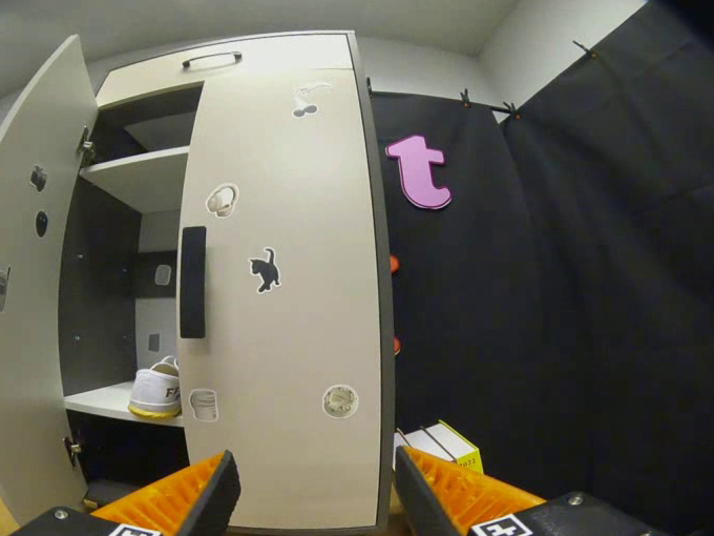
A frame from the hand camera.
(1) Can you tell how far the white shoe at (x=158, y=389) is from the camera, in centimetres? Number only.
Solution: 36.3
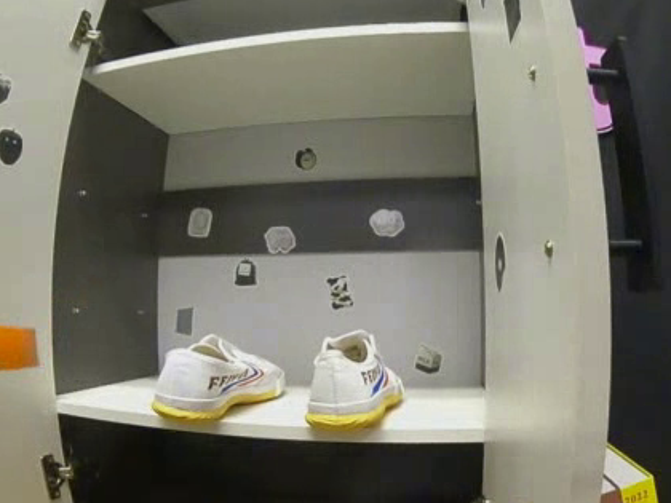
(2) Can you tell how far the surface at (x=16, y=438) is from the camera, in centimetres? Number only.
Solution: 42.0
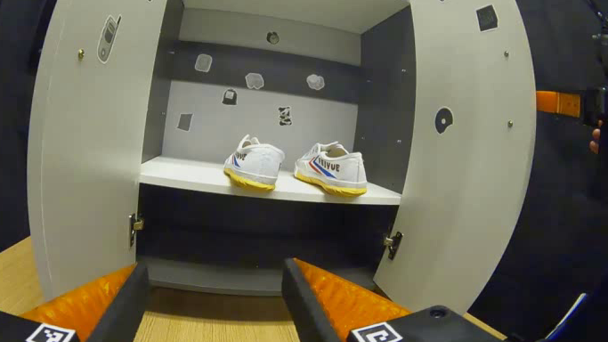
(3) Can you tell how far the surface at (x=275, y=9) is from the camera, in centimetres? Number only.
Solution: 60.1
